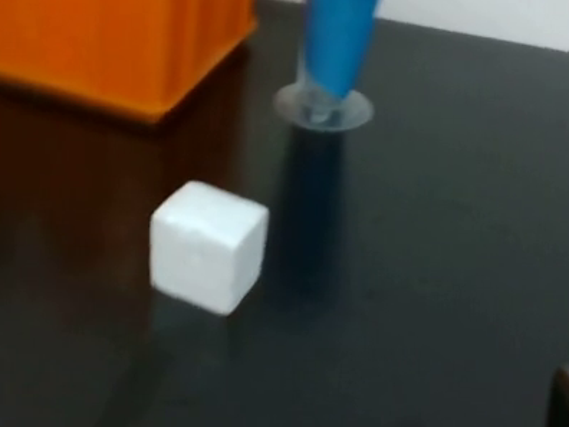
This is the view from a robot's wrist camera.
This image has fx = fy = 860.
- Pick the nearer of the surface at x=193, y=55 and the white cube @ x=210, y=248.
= white cube @ x=210, y=248
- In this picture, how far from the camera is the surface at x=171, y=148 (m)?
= 0.418
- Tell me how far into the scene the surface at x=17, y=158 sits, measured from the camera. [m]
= 0.395
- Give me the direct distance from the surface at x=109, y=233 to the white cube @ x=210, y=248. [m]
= 0.067
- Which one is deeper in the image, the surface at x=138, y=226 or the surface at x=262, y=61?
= surface at x=262, y=61
